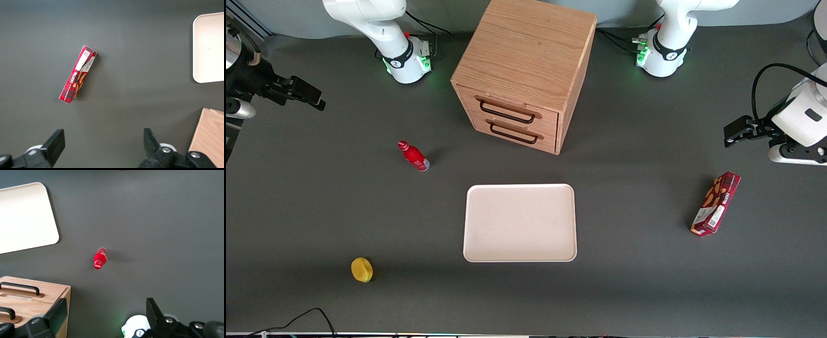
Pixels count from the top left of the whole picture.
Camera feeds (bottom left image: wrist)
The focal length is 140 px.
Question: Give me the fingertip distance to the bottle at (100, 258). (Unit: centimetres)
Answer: My estimate: 35.5 cm.

